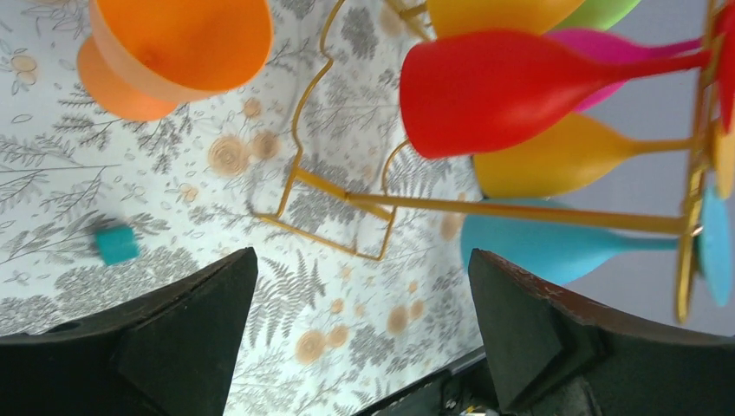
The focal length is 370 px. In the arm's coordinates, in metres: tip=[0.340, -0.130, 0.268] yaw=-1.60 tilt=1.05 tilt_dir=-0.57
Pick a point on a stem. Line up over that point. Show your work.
Stem: at (654, 67)
Spot straight below the gripper: (180, 225)
Offset right in the picture ≈ 0.149 m
Offset up in the picture ≈ 0.095 m
Picture right, in the arm's axes = (cos(yaw), sin(yaw)) = (cos(-1.60), sin(-1.60)) = (-0.029, -1.000)
Picture up, in the arm's axes = (-sin(yaw), cos(yaw)) = (1.000, -0.029)
Move = offset right × picture right + offset up × picture up = 0.149 × (-0.029, -1.000) + 0.095 × (1.000, -0.029) = (0.091, -0.152) m
Goal = tip + move = (0.340, -0.130) + (0.091, -0.152) = (0.431, -0.282) m
Distance to move = √(0.091² + (-0.152)²) = 0.177 m
Already lined up (within 0.02 m)? 0.177 ≥ 0.02, so no
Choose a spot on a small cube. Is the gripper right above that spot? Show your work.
Small cube: at (118, 249)
Spot straight below the gripper: (180, 225)
Offset right in the picture ≈ -0.052 m
Offset up in the picture ≈ -0.016 m
Picture right, in the arm's axes = (cos(yaw), sin(yaw)) = (cos(-1.60), sin(-1.60)) = (-0.029, -1.000)
Picture up, in the arm's axes = (-sin(yaw), cos(yaw)) = (1.000, -0.029)
Move = offset right × picture right + offset up × picture up = -0.052 × (-0.029, -1.000) + (-0.016) × (1.000, -0.029) = (-0.014, 0.052) m
Goal = tip + move = (0.340, -0.130) + (-0.014, 0.052) = (0.326, -0.078) m
Distance to move = √((-0.014)² + 0.052²) = 0.054 m
Lined up (within 0.02 m)? 0.054 ≥ 0.02, so no
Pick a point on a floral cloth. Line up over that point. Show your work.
Floral cloth: at (360, 322)
Spot straight below the gripper: (180, 225)
Offset right in the picture ≈ 0.219 m
Offset up in the picture ≈ -0.139 m
Picture right, in the arm's axes = (cos(yaw), sin(yaw)) = (cos(-1.60), sin(-1.60)) = (-0.029, -1.000)
Picture up, in the arm's axes = (-sin(yaw), cos(yaw)) = (1.000, -0.029)
Move = offset right × picture right + offset up × picture up = 0.219 × (-0.029, -1.000) + (-0.139) × (1.000, -0.029) = (-0.145, -0.215) m
Goal = tip + move = (0.340, -0.130) + (-0.145, -0.215) = (0.195, -0.345) m
Distance to move = √((-0.145)² + (-0.215)²) = 0.259 m
Already lined up (within 0.02 m)? 0.259 ≥ 0.02, so no
